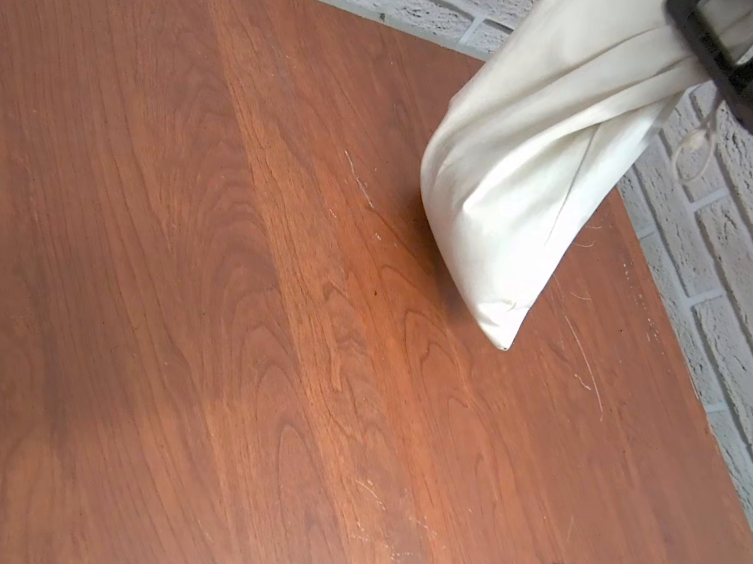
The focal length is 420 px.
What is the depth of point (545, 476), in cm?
37.7
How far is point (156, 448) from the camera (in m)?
0.230
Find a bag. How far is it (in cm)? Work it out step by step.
Pixel: (544, 131)
Opposite edges: (495, 54), (635, 158)
Span in the image = √((635 - 495)² + (158 - 54)²) = 174 px
Physical span ≈ 11.2 cm
Depth = focal length × physical span / span in the image = 420 × 11.2 / 174 = 27.0 cm
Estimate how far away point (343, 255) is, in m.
0.333
